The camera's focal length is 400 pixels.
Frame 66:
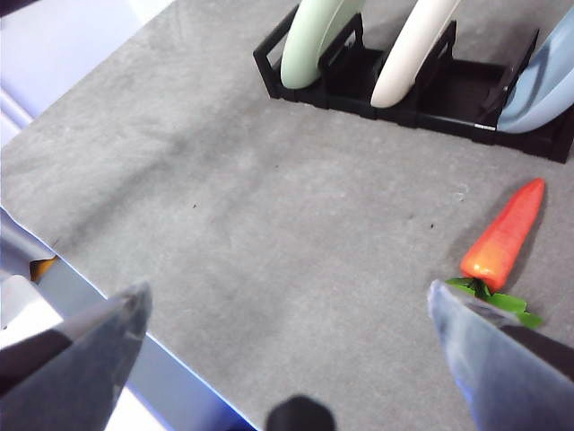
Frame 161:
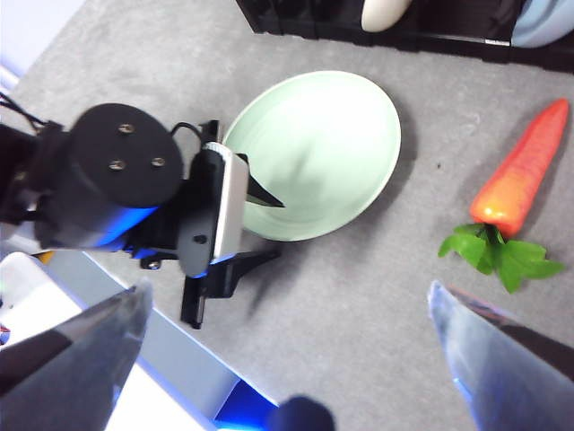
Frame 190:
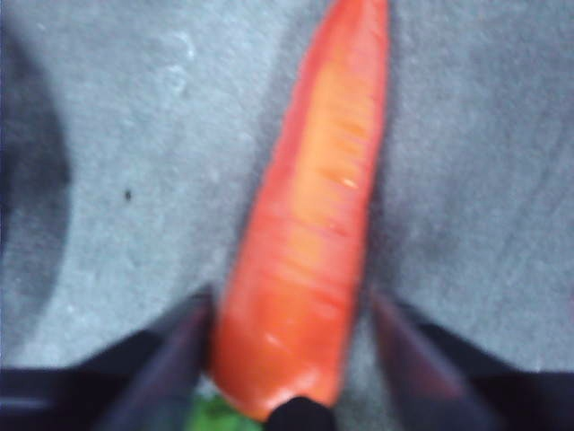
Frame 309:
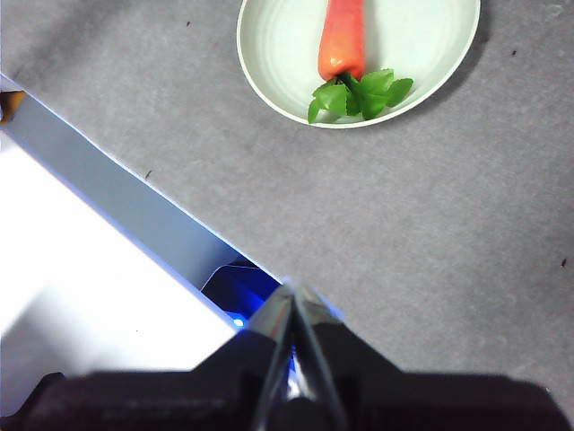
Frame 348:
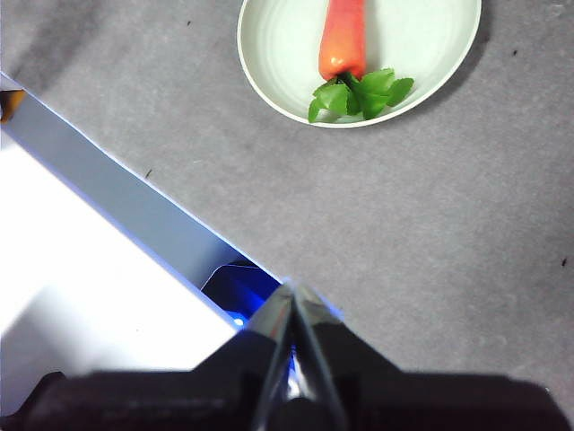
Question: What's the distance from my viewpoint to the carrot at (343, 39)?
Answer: 12.5 inches

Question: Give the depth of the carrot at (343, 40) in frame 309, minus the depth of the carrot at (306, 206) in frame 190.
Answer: 8.0 inches

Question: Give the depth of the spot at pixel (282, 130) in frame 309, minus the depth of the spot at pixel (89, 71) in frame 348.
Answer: -2.7 inches

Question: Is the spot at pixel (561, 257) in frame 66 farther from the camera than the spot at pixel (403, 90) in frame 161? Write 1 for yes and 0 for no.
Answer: 0

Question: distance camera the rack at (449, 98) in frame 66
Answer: 20.1 inches

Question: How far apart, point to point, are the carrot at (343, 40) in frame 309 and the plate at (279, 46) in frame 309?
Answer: 3.2 inches

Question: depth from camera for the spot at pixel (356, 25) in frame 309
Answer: 12.8 inches

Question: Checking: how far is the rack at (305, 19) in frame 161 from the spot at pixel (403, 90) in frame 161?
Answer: 6.3 inches

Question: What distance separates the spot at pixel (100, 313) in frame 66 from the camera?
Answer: 4.1 inches

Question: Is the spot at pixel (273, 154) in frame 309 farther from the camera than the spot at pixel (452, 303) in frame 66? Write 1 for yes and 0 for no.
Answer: 1

